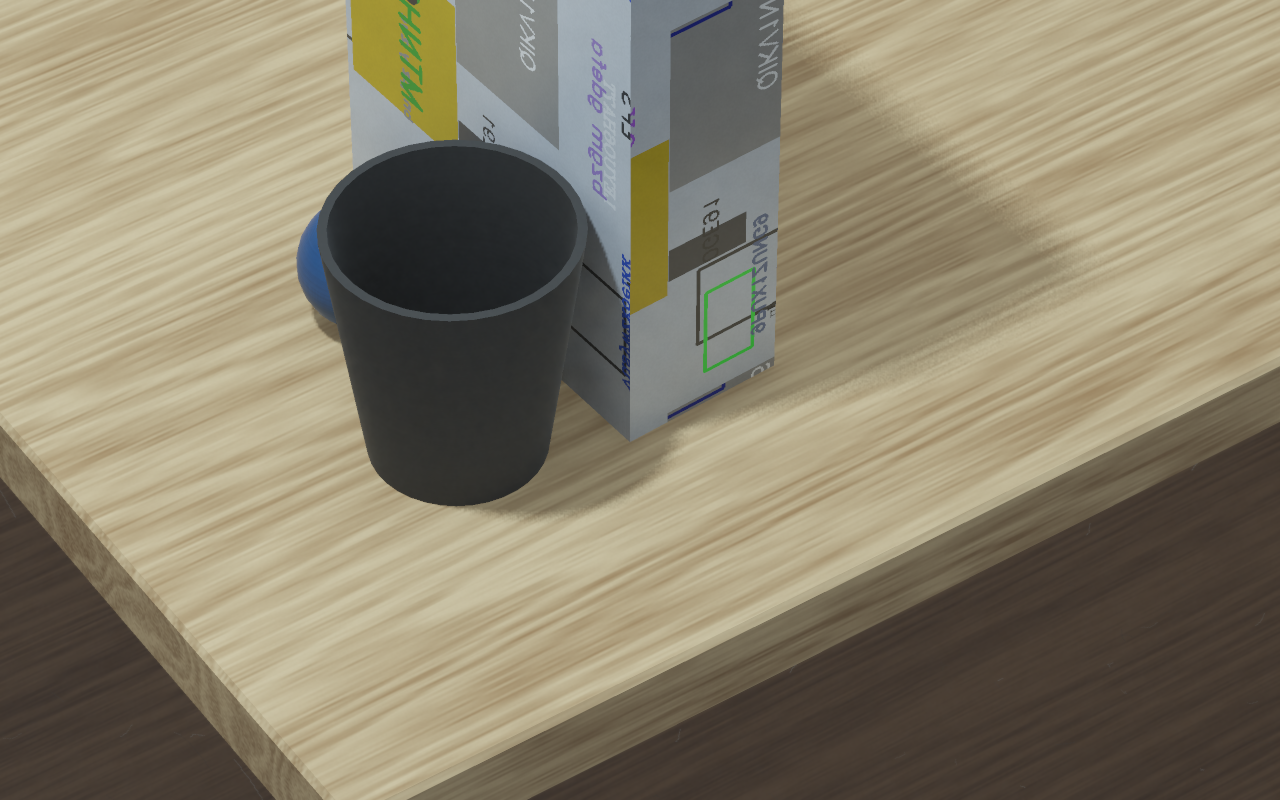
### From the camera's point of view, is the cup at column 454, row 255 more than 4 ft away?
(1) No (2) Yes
2

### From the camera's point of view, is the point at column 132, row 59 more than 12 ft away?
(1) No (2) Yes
1

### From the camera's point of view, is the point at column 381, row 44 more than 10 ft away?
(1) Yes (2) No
2

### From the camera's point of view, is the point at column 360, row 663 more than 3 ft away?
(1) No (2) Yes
2

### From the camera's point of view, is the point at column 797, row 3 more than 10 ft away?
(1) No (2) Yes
1

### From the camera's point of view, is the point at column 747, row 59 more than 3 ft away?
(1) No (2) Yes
2

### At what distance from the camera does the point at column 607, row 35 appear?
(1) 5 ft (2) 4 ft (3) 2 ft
1

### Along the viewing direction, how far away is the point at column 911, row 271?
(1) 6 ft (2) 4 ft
1

